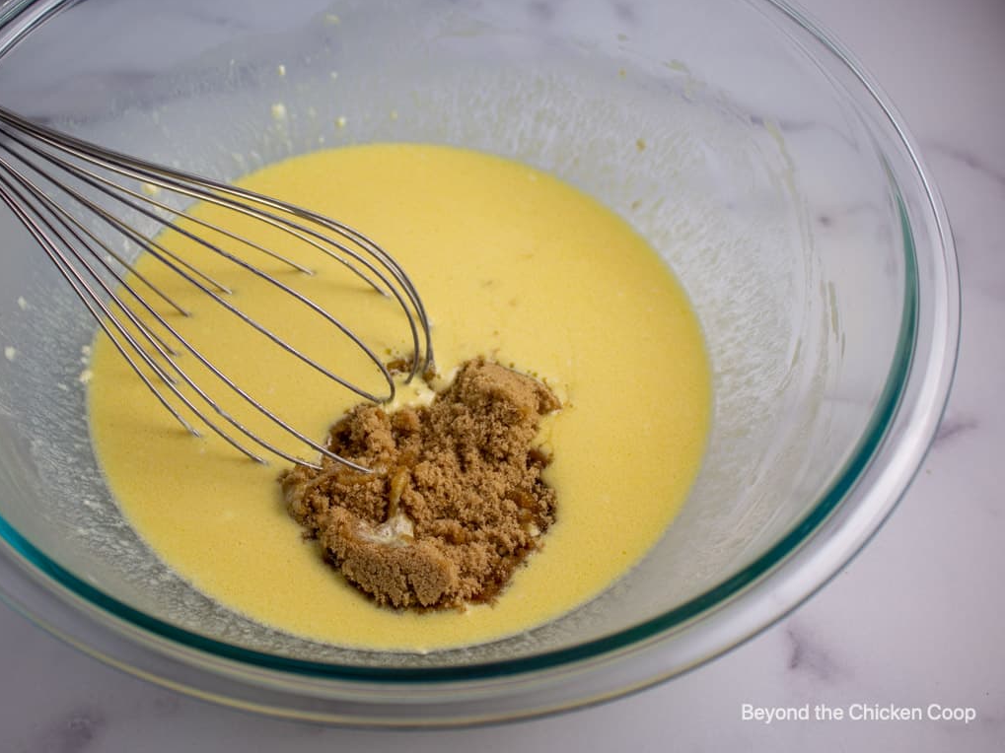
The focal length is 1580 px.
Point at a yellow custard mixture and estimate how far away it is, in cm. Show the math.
Pixel: (477, 306)
Edge pixels: (122, 504), (685, 301)
Apparent size = √((685 - 122)² + (504 - 301)²) = 598 px
Physical size ≈ 15.5 cm
Distance = focal length · physical size / apparent size = 1580 · 15.5 / 598 = 41.0 cm
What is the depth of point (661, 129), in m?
0.44
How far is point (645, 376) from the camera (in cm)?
41.2
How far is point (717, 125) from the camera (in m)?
0.43
